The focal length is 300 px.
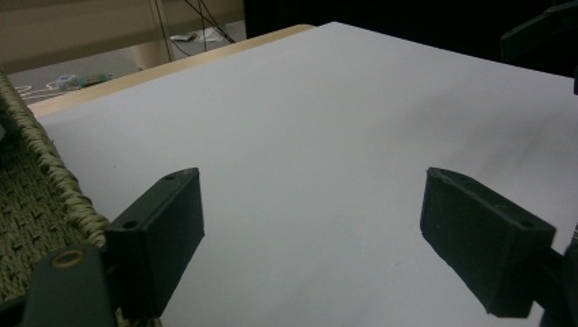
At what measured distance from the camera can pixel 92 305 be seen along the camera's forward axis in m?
0.049

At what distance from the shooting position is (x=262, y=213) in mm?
246

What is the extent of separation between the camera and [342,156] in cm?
30.7

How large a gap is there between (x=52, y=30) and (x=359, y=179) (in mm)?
1532

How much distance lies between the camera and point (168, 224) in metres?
0.074

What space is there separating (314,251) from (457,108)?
0.298m

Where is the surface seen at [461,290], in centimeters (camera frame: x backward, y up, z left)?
(-19.7, -8.6, -11.7)

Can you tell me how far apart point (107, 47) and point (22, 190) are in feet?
4.637

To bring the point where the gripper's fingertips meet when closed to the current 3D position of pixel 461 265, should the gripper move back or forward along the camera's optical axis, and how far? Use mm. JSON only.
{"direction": "back", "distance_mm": 32}

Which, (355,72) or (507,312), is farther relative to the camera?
(355,72)

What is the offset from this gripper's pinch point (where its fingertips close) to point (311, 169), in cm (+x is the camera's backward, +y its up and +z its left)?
(-17.7, 0.0, -1.3)

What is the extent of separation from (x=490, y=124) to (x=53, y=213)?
1.515ft

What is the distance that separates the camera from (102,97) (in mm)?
398

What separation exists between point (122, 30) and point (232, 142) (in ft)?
4.698

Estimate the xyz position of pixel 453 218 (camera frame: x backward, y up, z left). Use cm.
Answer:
(-8.4, -1.6, -4.7)

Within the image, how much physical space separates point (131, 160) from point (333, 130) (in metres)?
0.219

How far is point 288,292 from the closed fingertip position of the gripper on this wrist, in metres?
0.115

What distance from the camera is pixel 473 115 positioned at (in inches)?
14.79

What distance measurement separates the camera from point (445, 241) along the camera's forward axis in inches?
3.42

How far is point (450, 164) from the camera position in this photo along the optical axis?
0.300 metres

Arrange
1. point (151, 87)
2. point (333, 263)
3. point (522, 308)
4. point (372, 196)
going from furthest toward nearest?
1. point (151, 87)
2. point (372, 196)
3. point (333, 263)
4. point (522, 308)

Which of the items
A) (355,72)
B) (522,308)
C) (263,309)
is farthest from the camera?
(355,72)

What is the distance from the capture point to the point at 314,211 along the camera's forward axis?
0.248m

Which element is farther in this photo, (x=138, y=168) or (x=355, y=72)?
(x=355, y=72)

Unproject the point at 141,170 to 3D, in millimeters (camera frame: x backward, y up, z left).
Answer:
(-285, -8, 142)

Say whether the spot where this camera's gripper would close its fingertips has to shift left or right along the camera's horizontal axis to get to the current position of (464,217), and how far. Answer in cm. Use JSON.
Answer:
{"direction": "right", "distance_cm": 3.7}

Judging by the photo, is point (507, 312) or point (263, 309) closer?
point (507, 312)
